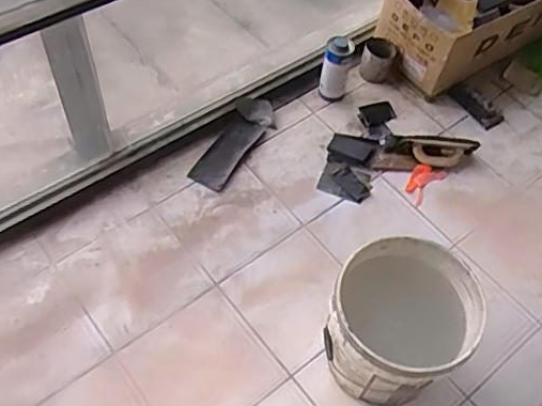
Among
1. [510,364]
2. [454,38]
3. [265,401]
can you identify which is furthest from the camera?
[454,38]

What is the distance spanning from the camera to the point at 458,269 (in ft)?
4.368

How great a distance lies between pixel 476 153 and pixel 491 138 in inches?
5.49

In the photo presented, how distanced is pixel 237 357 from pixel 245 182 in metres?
0.540

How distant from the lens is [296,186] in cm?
181.9

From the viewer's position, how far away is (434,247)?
133.8 cm

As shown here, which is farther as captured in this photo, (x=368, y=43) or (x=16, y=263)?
(x=368, y=43)

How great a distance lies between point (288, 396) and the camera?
1.454m

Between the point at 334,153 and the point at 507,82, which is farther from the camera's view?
the point at 507,82

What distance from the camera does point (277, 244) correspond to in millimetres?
1696

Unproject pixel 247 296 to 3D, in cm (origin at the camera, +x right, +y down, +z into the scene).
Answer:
(-6.3, 25.1, 160.3)

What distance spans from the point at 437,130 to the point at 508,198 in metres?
0.307

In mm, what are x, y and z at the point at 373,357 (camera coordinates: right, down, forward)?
(203, 305, 1177)

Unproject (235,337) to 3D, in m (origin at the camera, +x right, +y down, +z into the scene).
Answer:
(-0.092, 0.348, 1.549)

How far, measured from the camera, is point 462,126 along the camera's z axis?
6.482 ft

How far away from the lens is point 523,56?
2.127m

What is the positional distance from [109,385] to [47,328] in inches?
10.85

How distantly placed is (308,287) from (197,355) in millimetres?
343

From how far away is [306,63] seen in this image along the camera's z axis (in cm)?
200.6

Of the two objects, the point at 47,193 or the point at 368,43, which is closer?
the point at 47,193

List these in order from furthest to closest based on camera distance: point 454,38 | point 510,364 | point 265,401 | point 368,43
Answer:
point 368,43 > point 454,38 > point 510,364 > point 265,401

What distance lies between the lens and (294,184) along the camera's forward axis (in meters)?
1.816

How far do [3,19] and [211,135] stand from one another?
0.761m
